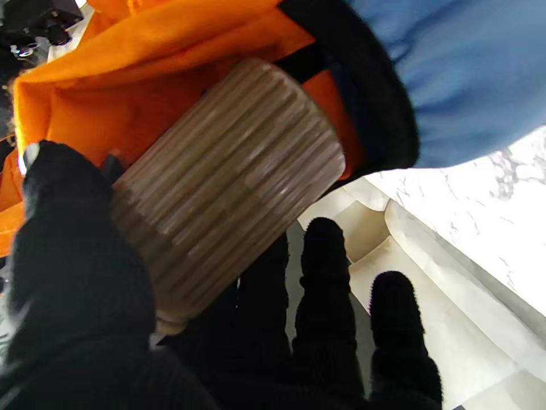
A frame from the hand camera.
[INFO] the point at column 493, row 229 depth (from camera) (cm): 33.0
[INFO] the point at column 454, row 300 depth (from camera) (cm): 58.9
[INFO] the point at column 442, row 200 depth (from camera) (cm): 38.1
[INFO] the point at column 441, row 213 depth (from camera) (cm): 40.5
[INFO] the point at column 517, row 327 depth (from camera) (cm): 52.4
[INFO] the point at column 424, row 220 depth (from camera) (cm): 46.8
